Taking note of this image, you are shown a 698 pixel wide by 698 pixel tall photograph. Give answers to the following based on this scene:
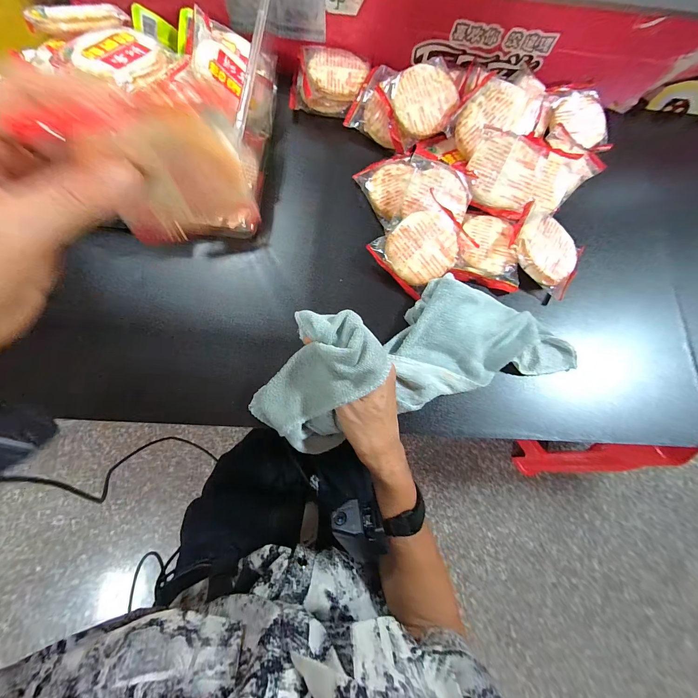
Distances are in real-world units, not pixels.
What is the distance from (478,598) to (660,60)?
1277 millimetres

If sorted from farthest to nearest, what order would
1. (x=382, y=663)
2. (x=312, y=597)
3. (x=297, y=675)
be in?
1. (x=312, y=597)
2. (x=382, y=663)
3. (x=297, y=675)

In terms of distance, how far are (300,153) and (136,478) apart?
1.046 m

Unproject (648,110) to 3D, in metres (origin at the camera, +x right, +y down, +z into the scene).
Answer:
(0.470, -0.374, 0.472)

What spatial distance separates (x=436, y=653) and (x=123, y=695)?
0.742 feet

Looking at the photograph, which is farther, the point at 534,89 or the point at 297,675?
the point at 534,89

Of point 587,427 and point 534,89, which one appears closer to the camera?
point 534,89

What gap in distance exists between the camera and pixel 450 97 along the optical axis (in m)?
0.380

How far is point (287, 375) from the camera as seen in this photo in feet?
0.932

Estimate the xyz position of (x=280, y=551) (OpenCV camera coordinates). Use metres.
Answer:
(-0.074, 0.219, 0.324)

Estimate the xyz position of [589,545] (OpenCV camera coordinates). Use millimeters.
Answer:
(822, 669, 1025)

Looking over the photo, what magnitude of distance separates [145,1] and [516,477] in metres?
1.388

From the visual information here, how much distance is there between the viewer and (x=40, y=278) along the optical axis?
13.8 cm

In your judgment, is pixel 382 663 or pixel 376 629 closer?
pixel 382 663

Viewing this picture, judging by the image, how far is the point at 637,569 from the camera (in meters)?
1.022

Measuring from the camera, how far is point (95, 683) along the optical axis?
0.175 meters

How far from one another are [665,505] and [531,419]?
87.1 centimetres

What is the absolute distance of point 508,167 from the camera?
0.357 metres

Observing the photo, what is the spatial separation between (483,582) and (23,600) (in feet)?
4.360

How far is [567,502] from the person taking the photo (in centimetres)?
104.9

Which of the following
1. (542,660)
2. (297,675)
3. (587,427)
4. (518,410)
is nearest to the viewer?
(297,675)

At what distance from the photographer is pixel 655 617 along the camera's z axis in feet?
3.232

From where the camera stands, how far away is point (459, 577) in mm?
946
